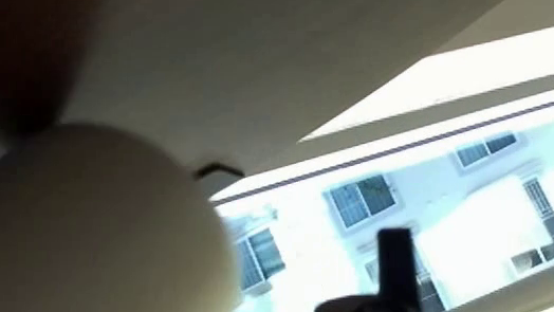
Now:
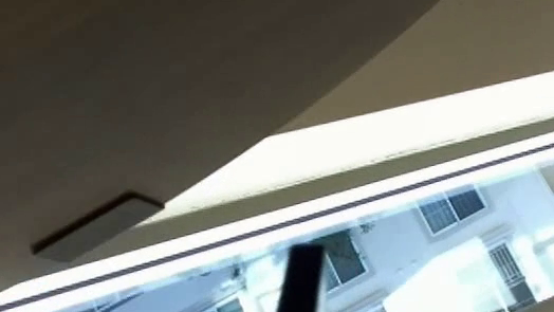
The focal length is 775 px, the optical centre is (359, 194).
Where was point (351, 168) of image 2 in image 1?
[397, 115]
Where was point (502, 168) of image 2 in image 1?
[549, 113]
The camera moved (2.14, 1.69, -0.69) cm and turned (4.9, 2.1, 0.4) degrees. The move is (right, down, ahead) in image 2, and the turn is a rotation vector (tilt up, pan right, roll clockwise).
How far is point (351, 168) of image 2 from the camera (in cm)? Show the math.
Same point in image 1: (397, 115)
Lens distortion: small
Corrected for the turn = (397, 115) rotated by (-4.9, -2.1, -0.4) degrees = (368, 181)
Parallax in x = 368 - 351 = 17 px
Pixels from centre = 368 - 359 = 9 px
Depth = (focal length * move right - pixels from centre * move ahead) / parallax = (775 * 2.14 - 9 * (-0.69)) / 17 = (1658.5 - (-6.21)) / 17 = 1664.71 / 17 = 97.9 cm
